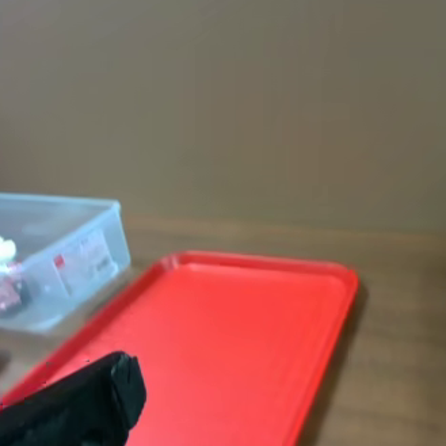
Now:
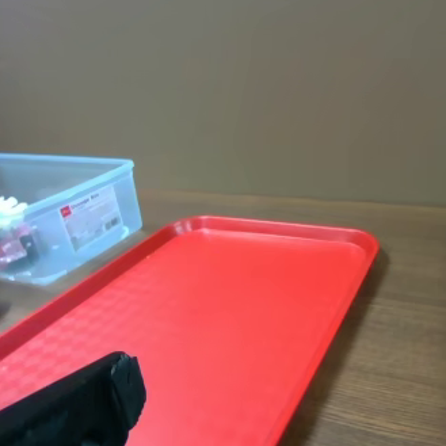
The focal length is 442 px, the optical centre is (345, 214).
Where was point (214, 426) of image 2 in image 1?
out of view
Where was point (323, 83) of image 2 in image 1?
[300, 122]
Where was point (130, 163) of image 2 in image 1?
[116, 204]
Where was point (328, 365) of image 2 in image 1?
[317, 406]
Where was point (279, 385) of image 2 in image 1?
[274, 429]
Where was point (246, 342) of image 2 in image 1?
[240, 386]
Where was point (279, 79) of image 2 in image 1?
[258, 117]
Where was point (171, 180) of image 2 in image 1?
[155, 210]
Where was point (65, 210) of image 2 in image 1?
[58, 260]
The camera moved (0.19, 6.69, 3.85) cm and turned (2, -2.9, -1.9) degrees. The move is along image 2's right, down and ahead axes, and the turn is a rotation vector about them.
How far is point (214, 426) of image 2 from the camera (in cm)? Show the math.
In image 1: out of view, so can't triangulate
Depth by eye ≈ 31.3 cm
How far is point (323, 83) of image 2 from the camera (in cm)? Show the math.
In image 1: (300, 122)
Lens distortion: small
With the camera's turn undone = (300, 122) rotated by (-2, 2.9, 1.9) degrees = (326, 137)
Disparity in y = 137 − 83 = 54 px
Pixels from centre = 137 − 214 = -77 px
Depth = (focal length × move down − pixels from centre × move ahead) / disparity = (442 × 6.69 − (-77) × 3.85) / 54 = (2956.98 − (-296.45)) / 54 = 3253.43 / 54 = 60.2 cm
